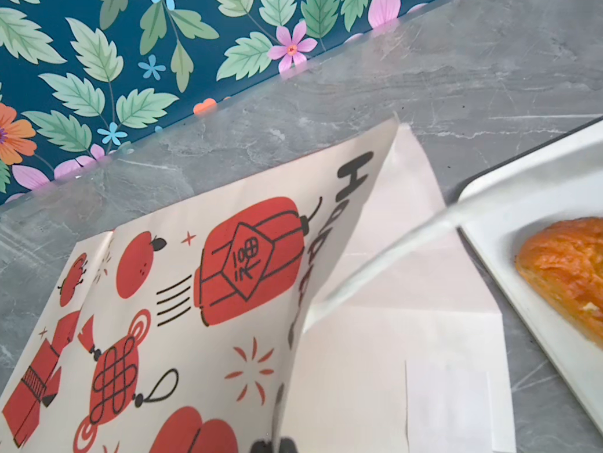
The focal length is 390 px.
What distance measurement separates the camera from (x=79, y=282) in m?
0.250

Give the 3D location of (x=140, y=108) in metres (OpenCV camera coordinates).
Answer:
(-0.207, -0.139, 0.487)

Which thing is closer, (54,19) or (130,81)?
(54,19)

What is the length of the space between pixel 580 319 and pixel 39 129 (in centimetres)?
56.5

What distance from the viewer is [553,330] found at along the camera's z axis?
0.273 metres

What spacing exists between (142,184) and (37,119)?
0.504ft

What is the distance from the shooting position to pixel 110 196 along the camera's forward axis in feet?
1.461

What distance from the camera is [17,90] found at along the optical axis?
1.390ft

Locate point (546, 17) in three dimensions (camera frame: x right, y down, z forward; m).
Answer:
(0.254, -0.203, 0.432)

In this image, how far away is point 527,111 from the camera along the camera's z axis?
37.7 cm

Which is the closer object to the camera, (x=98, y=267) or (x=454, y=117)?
(x=98, y=267)

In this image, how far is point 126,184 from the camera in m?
0.447

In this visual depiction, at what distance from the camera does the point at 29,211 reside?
469mm

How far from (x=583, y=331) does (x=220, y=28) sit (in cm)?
43.7

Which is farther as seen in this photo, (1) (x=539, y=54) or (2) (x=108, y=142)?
(2) (x=108, y=142)

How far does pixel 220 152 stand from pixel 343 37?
0.219 m

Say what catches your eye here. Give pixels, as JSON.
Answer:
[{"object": "paper bag", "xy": [164, 311]}]

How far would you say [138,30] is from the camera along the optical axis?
42.6 cm
